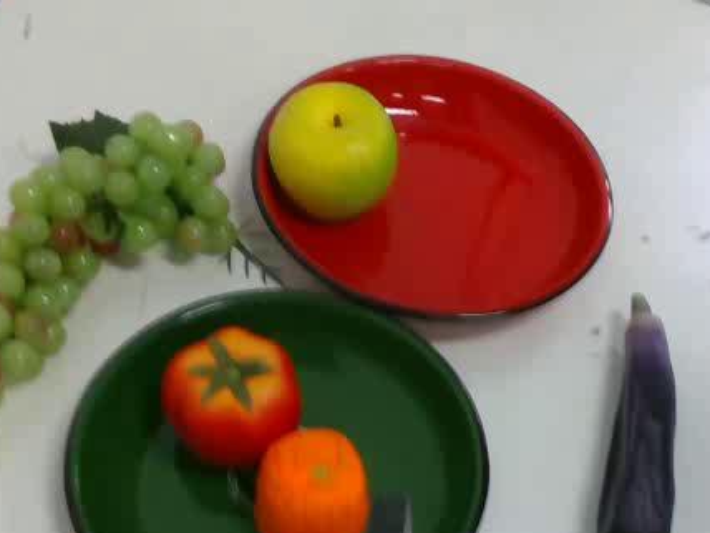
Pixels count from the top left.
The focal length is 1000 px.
From the viewpoint of this photo, the tomato at [228, 391] is 52.0 centimeters away.
The physical width of the tomato at [228, 391] comes out to 7.1 centimeters.
